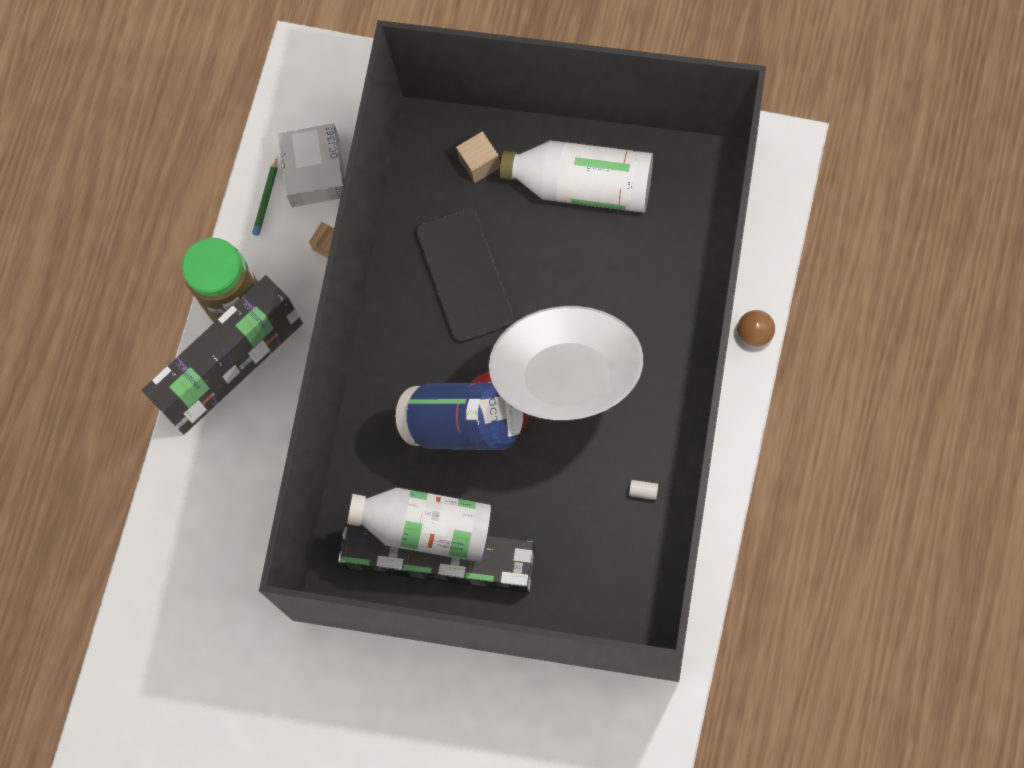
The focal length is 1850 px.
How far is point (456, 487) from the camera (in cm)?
192.7
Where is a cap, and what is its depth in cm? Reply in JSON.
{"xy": [643, 489], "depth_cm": 189.4}
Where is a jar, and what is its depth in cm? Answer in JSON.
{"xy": [216, 275], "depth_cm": 188.8}
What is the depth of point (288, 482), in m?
1.773
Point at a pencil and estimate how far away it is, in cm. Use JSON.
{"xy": [265, 198], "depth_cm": 203.1}
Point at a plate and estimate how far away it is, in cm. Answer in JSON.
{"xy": [566, 363], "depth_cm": 184.0}
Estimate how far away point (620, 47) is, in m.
2.756
